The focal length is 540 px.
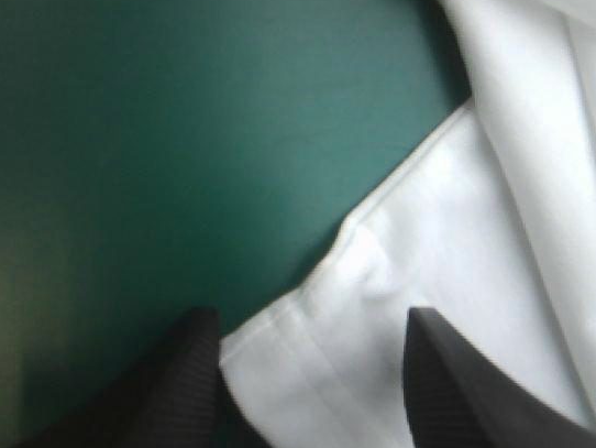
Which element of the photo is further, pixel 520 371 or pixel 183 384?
pixel 520 371

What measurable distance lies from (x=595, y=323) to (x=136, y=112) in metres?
0.123

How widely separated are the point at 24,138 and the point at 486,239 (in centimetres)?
10.9

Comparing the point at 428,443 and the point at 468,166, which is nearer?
the point at 428,443

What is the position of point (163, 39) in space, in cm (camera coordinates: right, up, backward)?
(-3.0, 4.2, -12.3)

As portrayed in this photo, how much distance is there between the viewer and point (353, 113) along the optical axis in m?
0.129

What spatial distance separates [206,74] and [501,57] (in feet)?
0.239

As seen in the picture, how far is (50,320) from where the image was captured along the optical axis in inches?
4.77

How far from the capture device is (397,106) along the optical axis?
130mm

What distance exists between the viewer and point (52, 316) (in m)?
0.121

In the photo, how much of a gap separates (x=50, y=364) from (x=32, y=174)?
4.1 centimetres

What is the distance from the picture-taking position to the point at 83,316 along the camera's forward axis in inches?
4.80

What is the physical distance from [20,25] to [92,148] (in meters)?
0.030

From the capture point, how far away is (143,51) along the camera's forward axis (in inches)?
4.81

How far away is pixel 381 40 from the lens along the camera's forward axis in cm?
13.0

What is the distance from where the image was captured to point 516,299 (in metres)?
0.135

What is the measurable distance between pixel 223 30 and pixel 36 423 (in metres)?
0.096

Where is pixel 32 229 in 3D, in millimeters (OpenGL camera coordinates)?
(-57, -1, -120)

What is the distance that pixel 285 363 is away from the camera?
0.408 ft

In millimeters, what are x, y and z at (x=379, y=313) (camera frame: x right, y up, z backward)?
(20, -21, -130)

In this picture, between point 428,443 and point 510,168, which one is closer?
point 428,443
